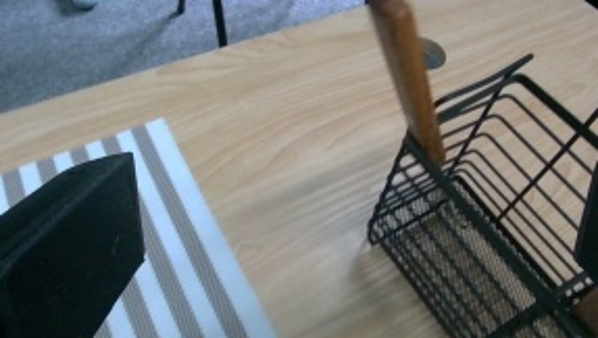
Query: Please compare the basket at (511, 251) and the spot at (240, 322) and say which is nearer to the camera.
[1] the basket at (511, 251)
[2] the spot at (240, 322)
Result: [1]
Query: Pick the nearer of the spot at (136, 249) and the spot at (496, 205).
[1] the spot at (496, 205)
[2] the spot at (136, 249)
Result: [2]
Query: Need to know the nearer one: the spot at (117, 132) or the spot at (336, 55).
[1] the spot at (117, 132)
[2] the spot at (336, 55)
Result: [1]
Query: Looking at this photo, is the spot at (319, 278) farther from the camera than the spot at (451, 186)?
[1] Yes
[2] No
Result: [1]
